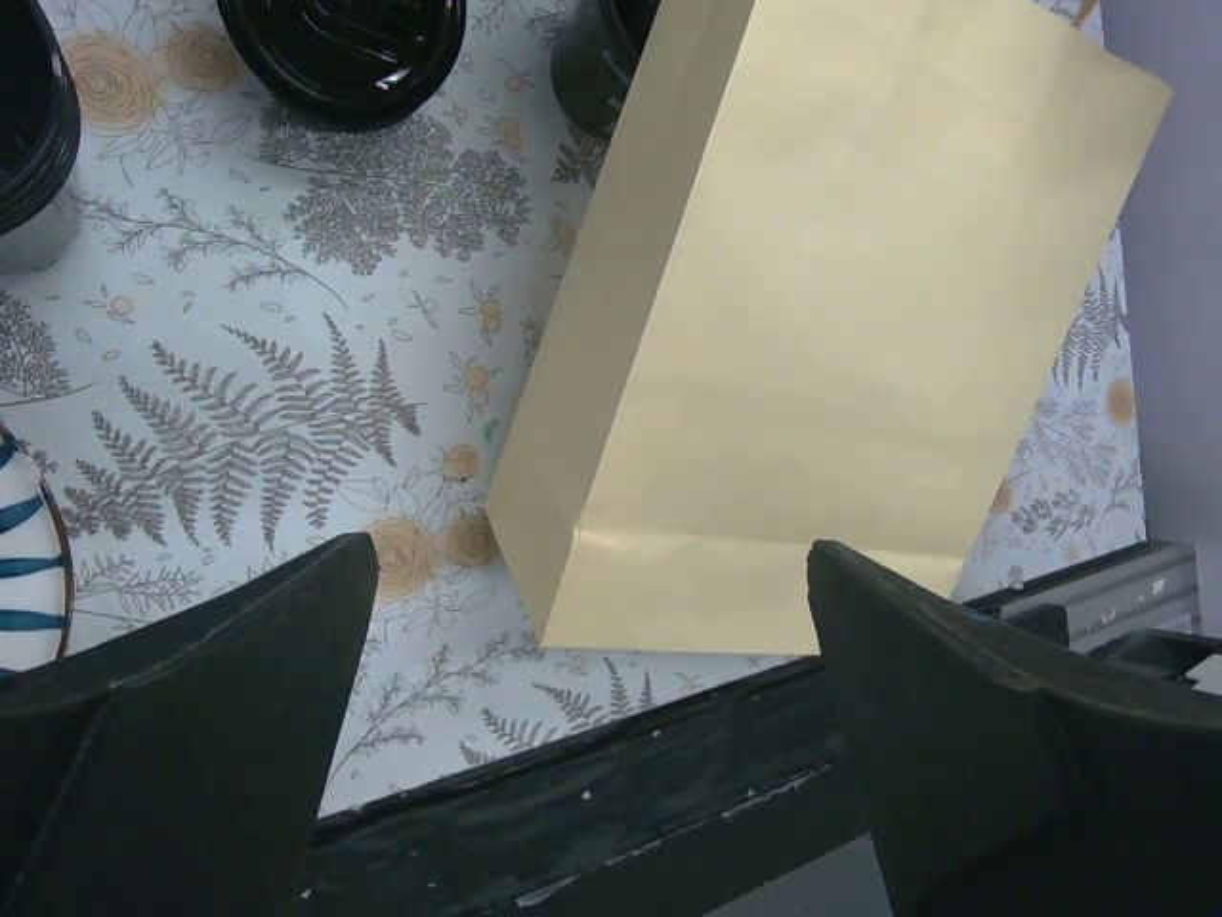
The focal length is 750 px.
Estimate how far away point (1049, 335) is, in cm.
32.8
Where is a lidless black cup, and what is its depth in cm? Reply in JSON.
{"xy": [600, 42], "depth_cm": 32.1}
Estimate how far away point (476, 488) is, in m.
0.383
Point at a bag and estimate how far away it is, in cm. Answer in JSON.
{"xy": [854, 209], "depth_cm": 26.3}
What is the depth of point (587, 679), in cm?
41.1
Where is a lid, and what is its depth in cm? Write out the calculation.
Pixel: (354, 65)
Opposite edges: (249, 64), (453, 64)
Span in pixels = 453 − 249 = 204 px
Physical span ≈ 7.7 cm
Distance = focal length × physical span / span in pixels = 750 × 7.7 / 204 = 28.3 cm
